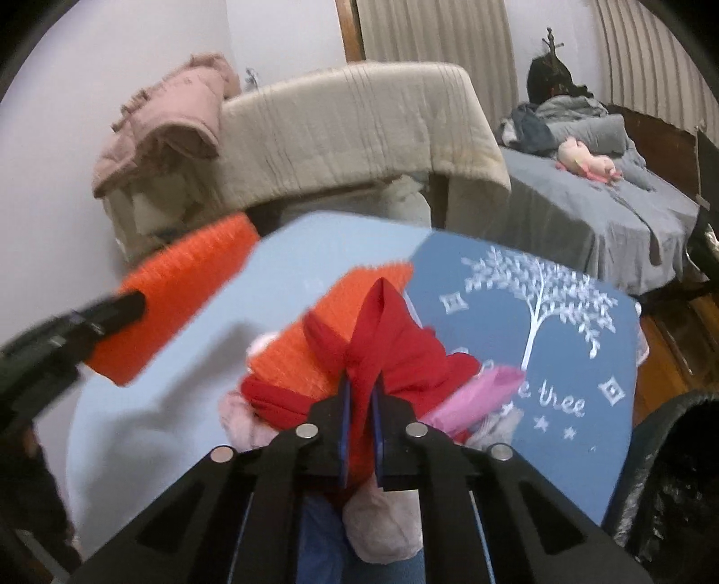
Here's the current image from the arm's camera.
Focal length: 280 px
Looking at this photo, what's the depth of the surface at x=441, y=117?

47.6 centimeters

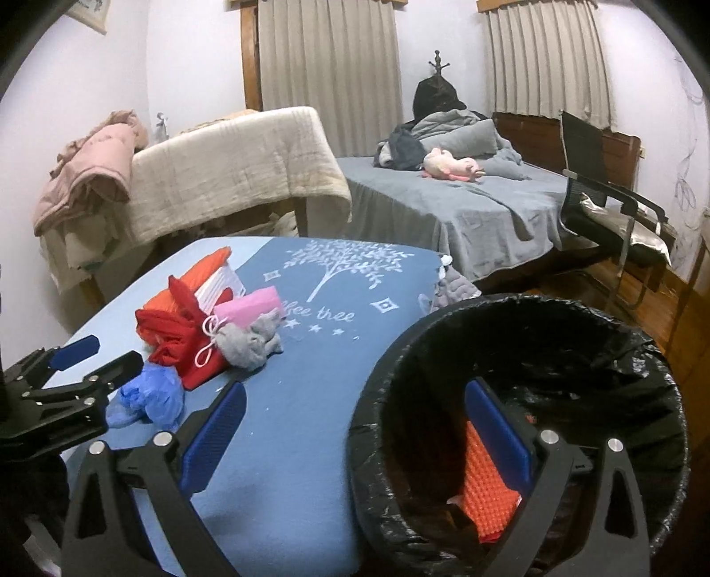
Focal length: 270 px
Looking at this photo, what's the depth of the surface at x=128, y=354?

13.4 centimeters

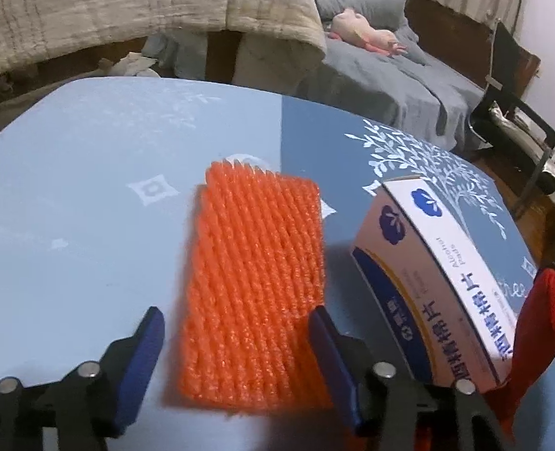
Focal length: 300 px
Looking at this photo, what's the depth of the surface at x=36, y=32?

23.9 centimeters

